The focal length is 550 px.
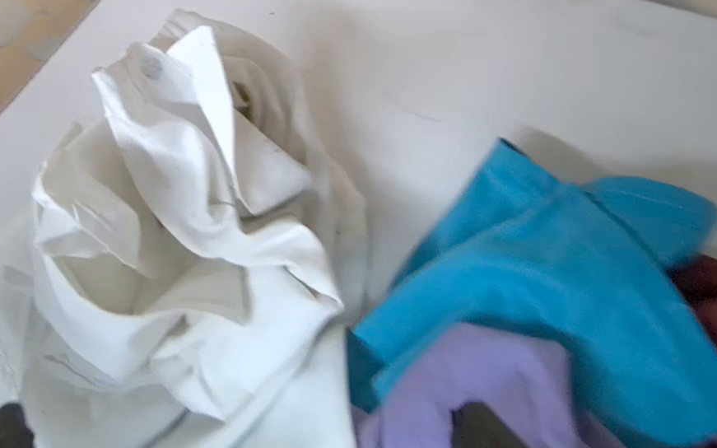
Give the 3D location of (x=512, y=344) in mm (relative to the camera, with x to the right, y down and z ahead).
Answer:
(64, 47, 282)

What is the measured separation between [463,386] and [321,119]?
209 millimetres

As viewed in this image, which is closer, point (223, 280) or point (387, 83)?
point (223, 280)

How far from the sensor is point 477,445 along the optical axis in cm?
9.6

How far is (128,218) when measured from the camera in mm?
294

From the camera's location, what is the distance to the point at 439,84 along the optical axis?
41.4 cm

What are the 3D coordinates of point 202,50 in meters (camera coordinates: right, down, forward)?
(-0.079, -0.082, 0.265)

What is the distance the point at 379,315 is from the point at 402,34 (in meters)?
0.217

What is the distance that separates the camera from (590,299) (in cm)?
28.0

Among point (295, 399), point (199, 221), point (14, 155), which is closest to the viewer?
point (199, 221)

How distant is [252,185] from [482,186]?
13.9cm

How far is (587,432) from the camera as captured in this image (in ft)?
0.926

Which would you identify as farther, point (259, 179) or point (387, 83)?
point (387, 83)

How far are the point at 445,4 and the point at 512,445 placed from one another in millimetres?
399

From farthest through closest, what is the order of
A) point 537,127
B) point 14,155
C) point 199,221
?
point 14,155
point 537,127
point 199,221

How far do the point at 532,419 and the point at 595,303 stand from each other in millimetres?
54

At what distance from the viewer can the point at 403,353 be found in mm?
318

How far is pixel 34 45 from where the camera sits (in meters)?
0.561

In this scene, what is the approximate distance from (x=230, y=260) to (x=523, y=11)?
0.922ft

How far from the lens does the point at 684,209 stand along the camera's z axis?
1.048 ft

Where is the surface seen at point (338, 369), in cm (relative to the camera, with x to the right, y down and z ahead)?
(-1.4, 7.1, 32.4)

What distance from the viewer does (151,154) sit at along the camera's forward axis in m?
0.276

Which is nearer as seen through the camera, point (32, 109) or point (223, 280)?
point (223, 280)
